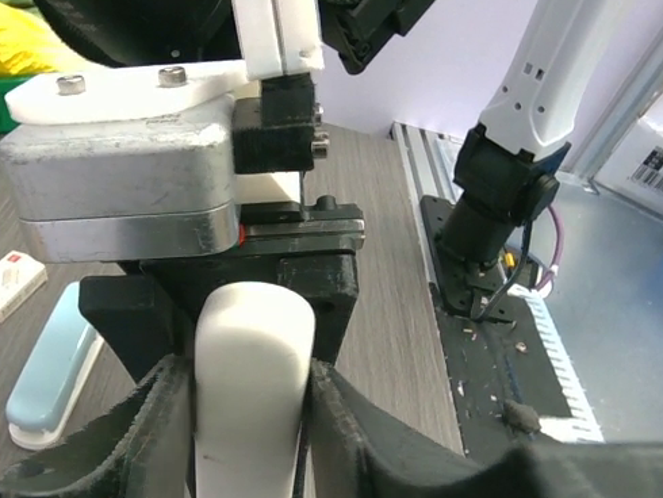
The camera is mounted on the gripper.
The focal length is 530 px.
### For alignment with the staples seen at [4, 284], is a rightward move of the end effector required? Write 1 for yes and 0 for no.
0

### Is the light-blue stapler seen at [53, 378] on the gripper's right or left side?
left

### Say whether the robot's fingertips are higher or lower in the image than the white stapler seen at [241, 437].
higher

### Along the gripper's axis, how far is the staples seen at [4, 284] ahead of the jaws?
17.5 centimetres

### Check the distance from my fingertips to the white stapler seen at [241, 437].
2.0 centimetres

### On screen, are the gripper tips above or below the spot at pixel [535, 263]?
below

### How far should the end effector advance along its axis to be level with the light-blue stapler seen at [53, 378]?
8.4 centimetres

